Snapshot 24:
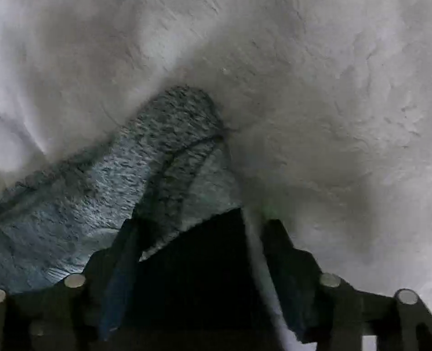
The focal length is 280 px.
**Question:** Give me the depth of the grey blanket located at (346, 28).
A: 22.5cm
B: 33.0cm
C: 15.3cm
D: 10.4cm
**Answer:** D

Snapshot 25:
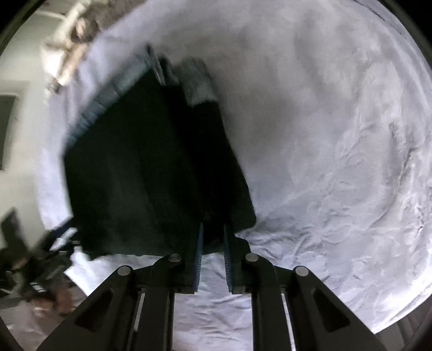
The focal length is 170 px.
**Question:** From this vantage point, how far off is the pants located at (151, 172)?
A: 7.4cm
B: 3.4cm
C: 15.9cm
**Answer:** C

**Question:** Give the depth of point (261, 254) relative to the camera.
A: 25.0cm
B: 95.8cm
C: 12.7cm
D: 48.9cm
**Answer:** C

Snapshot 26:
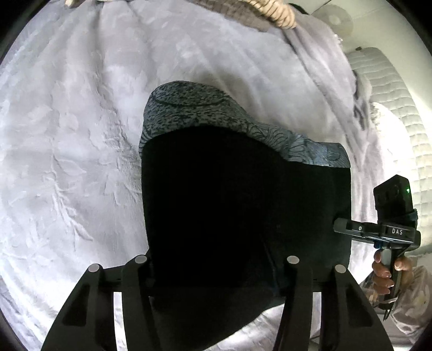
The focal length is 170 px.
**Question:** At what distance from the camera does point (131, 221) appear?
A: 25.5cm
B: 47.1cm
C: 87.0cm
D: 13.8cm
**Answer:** D

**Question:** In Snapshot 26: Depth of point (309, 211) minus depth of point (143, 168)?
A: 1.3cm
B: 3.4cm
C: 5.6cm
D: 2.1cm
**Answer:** C

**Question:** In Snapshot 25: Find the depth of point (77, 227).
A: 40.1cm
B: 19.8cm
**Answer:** B

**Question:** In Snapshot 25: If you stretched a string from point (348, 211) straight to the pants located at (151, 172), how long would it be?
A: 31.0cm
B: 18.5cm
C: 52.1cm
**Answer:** B

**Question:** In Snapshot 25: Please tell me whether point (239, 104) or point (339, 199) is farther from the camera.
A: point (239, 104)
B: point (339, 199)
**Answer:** A

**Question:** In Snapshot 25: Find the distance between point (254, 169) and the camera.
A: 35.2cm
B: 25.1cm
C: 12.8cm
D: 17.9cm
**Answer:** C

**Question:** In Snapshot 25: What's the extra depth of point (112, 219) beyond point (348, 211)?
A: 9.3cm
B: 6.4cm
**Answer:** A

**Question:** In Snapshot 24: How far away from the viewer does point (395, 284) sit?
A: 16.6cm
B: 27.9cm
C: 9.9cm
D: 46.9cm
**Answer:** C

